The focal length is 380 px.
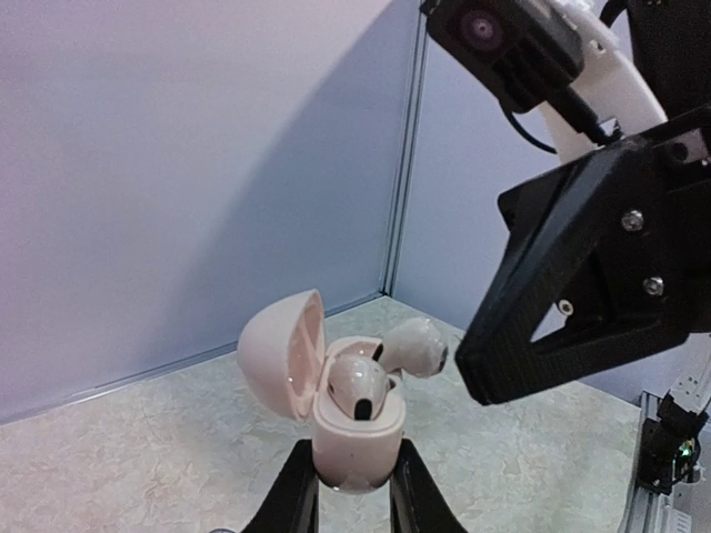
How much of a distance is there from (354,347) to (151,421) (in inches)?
20.54

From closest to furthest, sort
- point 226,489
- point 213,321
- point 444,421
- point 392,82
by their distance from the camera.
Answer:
1. point 226,489
2. point 444,421
3. point 213,321
4. point 392,82

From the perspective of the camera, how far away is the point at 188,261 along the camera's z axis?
1.972ft

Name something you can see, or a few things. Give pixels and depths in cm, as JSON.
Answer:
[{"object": "pale pink charging case", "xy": [356, 439], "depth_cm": 7.0}]

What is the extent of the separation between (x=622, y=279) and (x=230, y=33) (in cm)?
63.3

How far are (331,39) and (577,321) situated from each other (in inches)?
29.06

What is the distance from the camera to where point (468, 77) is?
0.808 metres

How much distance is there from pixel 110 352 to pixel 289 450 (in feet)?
1.106

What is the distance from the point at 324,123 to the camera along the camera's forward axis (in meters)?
0.736

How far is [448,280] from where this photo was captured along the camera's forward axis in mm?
949

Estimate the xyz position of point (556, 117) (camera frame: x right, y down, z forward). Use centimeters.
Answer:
(8.5, -6.0, 13.4)

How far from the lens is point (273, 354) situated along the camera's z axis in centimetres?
7.5

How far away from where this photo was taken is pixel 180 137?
0.524 m

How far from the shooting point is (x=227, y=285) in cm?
67.7

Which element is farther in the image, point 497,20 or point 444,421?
point 444,421

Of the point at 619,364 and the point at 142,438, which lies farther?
the point at 142,438

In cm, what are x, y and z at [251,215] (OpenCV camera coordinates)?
(-18.4, -8.2, 67.3)

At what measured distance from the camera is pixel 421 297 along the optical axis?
1.014 meters
